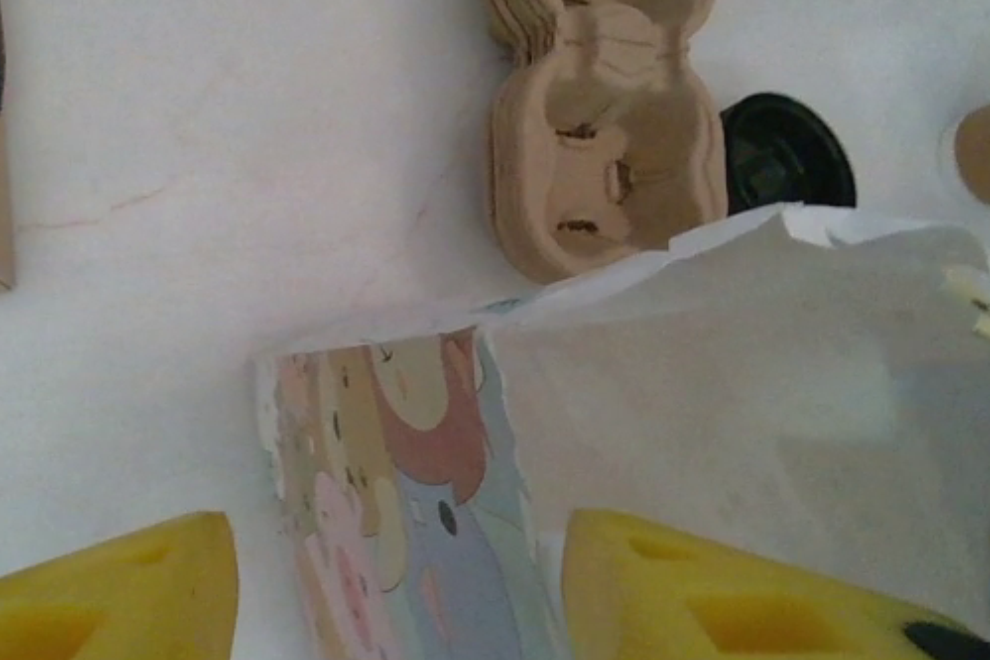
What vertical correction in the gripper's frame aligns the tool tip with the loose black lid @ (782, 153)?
Go 6.1 centimetres down.

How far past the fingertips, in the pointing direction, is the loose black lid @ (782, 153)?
Estimated 34.6 centimetres.

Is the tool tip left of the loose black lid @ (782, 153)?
Yes.

